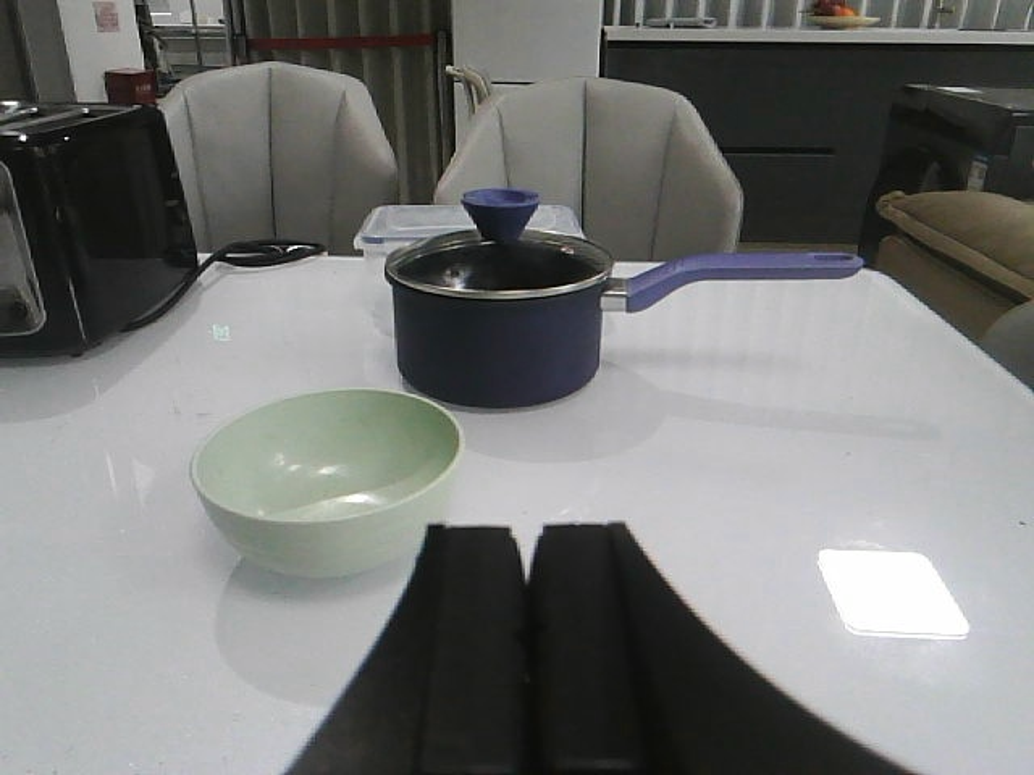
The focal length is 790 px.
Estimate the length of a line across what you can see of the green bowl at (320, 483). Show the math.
Actual size ≈ 13.5 cm
Opposite edges: (206, 508), (457, 458)
Size in pixels = √((457 - 206)² + (508 - 458)²) = 256 px
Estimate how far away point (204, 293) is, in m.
0.836
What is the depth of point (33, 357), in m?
0.645
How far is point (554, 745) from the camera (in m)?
0.077
